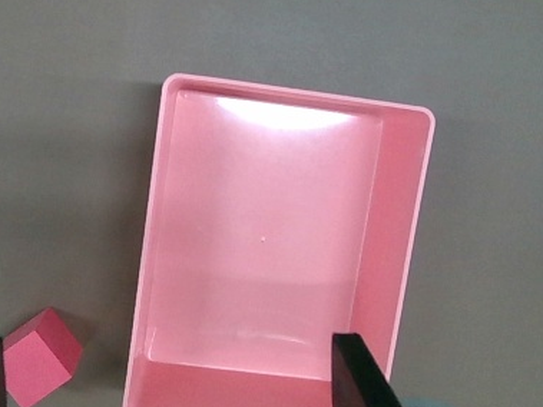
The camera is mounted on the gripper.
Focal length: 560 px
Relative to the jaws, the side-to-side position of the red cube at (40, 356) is 14.4 centimetres to the left.
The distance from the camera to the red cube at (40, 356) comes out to 53.1 centimetres.
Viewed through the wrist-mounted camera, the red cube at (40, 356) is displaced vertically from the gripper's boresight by 18.7 centimetres down.
